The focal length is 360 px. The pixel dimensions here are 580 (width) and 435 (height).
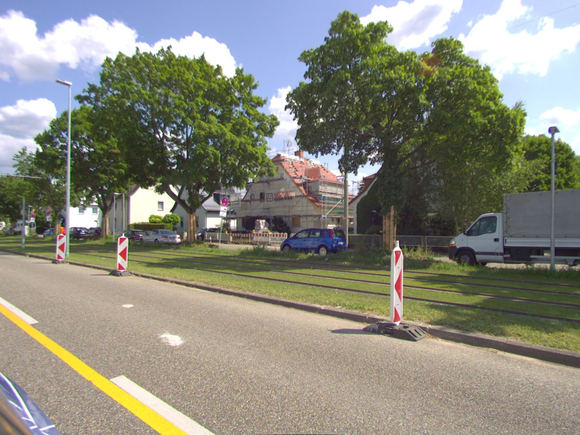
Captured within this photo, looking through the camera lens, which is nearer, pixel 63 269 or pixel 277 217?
pixel 63 269

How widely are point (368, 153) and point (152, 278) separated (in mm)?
14805

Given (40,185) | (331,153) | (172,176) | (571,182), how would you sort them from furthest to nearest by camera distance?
(40,185)
(571,182)
(172,176)
(331,153)

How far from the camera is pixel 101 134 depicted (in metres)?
26.1

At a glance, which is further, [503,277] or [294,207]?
[294,207]

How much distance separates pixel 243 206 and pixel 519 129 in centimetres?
3490

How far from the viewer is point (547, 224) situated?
1204 cm

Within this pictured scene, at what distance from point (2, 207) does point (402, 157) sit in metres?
75.2

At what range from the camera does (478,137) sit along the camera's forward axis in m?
13.4

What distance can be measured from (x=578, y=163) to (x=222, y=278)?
45.2 m

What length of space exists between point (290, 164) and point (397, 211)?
27.1 meters

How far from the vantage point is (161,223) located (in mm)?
48982

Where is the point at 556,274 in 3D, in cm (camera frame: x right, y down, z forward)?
(787, 165, 1037)

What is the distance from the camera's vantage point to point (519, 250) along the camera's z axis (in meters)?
12.6

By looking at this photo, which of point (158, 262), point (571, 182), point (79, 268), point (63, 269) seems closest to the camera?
point (63, 269)

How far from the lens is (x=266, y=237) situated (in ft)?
108

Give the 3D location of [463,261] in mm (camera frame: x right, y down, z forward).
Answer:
(6799, 1661, 13899)

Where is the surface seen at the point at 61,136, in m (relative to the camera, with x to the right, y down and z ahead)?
(-22.59, -7.79, 36.83)

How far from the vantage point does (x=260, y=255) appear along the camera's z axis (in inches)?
771

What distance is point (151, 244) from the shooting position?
3180 centimetres

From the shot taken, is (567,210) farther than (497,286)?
Yes

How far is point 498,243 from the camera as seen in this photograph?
13072mm

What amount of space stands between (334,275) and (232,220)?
114 ft
